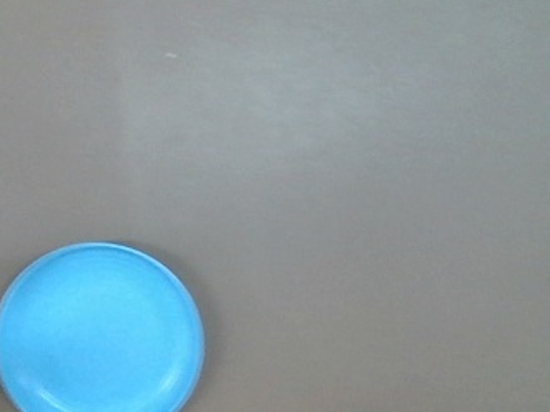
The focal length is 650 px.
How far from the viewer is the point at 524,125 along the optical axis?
66.8cm

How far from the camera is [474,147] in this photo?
661 millimetres

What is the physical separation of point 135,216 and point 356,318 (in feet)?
0.79

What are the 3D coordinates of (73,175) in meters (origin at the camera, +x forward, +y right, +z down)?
(0.595, -0.191, -0.030)

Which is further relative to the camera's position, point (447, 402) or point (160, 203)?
point (447, 402)

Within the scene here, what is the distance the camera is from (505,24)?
659 millimetres

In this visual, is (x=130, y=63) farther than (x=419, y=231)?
No

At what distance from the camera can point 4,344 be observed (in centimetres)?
57.2

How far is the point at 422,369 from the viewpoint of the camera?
2.184 ft

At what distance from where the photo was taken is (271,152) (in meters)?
0.63

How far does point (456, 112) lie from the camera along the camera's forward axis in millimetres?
656

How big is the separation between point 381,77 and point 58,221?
1.105 feet

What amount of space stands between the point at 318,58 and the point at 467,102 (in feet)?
0.49

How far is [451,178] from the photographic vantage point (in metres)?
0.66

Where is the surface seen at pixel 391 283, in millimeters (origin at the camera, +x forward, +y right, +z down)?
(655, 112, 77)

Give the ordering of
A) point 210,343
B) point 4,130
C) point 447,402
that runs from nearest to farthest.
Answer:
point 4,130 < point 210,343 < point 447,402

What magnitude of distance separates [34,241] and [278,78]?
280 millimetres

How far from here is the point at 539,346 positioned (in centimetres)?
68.5

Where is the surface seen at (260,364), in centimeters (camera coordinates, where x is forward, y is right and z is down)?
(63.6, -1.6, 15.8)

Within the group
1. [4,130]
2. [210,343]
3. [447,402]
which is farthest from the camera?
[447,402]

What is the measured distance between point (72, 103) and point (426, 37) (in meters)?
0.34

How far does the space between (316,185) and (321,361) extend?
0.575 ft

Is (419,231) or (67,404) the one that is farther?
(419,231)
